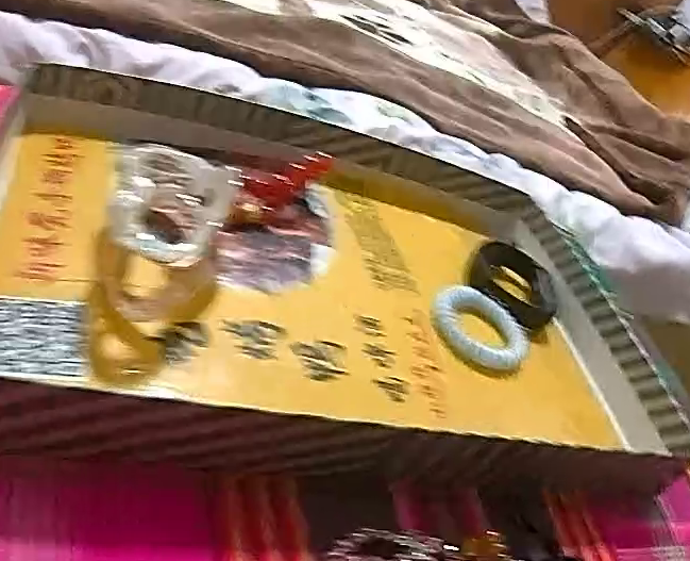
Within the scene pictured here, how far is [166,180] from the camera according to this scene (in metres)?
0.267

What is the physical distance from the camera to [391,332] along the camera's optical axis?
0.294 m

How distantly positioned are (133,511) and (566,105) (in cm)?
153.8

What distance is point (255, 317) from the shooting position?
26.2 centimetres

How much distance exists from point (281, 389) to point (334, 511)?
0.168 feet

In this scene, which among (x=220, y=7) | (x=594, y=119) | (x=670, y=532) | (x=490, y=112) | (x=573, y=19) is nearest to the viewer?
(x=670, y=532)

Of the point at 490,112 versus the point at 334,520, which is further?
the point at 490,112

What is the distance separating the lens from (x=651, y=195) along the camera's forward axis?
1.062m

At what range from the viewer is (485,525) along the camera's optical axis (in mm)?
228

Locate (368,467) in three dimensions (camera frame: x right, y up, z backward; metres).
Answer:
(0.008, -0.062, -0.212)

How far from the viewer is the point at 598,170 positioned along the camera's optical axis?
1062mm

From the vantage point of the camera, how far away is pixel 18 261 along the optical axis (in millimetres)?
235

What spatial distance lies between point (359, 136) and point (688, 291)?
2.387 feet

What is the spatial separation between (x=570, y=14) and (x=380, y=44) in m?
1.386

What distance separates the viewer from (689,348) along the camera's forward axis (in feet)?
3.132

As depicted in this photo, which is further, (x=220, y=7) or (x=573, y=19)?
(x=573, y=19)

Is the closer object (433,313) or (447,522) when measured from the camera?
(447,522)

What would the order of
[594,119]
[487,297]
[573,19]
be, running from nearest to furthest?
[487,297] < [594,119] < [573,19]

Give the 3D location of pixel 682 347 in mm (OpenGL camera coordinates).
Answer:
(538, -82, -951)

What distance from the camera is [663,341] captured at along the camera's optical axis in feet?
3.080

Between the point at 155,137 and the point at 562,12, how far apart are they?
210.5 cm

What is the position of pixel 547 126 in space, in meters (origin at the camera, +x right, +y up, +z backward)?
(0.361, 0.298, -1.148)

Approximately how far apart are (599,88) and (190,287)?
1588mm
